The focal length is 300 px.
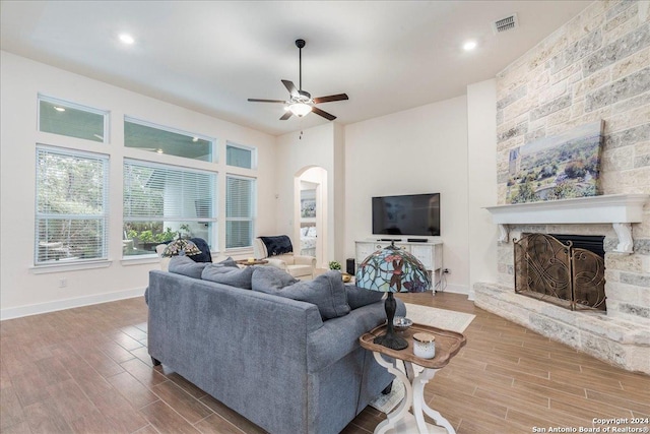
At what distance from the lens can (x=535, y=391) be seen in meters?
2.14

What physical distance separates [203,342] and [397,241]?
13.9ft

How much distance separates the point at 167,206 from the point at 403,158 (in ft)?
14.9

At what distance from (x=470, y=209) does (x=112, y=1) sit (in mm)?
5081

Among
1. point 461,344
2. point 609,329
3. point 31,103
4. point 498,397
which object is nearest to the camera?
point 461,344

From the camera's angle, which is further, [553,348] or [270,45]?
[270,45]

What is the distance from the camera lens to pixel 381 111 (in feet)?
18.9

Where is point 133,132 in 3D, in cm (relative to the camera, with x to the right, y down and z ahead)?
(-324, -143, 504)

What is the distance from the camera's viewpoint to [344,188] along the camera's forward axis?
21.6 feet

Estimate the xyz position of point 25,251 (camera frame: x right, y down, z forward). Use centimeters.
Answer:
(-398, 46, 396)

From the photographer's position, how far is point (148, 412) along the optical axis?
1.94m

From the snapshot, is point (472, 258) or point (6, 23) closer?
point (6, 23)

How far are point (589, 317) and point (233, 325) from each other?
3256 millimetres

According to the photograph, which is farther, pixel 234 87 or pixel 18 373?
pixel 234 87

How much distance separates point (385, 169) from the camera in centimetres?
598

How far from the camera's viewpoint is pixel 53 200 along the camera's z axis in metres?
4.24

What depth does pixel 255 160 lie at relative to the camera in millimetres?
6996

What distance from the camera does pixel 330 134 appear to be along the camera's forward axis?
6363 millimetres

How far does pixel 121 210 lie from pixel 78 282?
1186mm

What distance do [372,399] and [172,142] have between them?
5440 mm

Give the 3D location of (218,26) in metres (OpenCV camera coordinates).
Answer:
(-1.15, -2.06, 3.23)

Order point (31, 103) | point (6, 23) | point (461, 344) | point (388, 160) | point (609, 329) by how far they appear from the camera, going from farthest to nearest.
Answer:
point (388, 160) > point (31, 103) > point (6, 23) > point (609, 329) > point (461, 344)

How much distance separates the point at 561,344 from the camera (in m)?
2.97
